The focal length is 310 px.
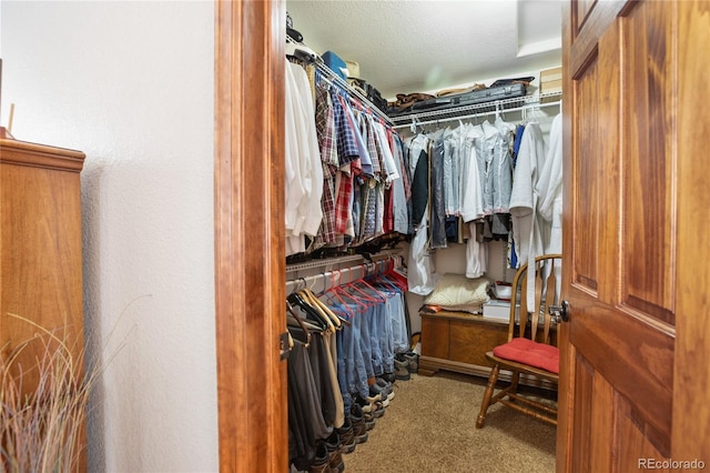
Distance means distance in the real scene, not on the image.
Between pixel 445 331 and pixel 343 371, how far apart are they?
3.51ft

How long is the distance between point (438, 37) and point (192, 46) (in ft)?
6.24

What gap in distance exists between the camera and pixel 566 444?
33.7 inches

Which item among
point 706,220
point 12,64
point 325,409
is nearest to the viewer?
point 706,220

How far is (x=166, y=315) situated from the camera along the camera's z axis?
2.12 feet

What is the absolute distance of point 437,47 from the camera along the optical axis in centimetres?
213

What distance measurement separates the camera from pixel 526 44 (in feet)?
7.33

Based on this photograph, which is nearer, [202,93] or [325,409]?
[202,93]

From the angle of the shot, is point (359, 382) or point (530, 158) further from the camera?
point (530, 158)

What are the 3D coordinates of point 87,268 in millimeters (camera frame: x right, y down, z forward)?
(-657, 78, 754)

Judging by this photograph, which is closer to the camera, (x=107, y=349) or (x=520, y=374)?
(x=107, y=349)

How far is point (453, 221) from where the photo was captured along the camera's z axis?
239cm

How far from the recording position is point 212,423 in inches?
23.8

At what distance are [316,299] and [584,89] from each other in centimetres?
129

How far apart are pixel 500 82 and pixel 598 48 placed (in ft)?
6.22

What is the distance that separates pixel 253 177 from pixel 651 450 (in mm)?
793

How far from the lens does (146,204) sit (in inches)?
26.1

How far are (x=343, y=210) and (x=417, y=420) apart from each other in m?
1.32

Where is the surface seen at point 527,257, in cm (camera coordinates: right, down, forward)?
(119, 14, 212)

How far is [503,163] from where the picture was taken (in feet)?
7.05

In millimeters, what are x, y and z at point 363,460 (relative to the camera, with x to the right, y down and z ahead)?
(41, 1098, 1510)

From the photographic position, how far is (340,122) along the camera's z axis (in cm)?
149

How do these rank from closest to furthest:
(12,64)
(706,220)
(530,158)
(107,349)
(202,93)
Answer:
(706,220)
(202,93)
(107,349)
(12,64)
(530,158)
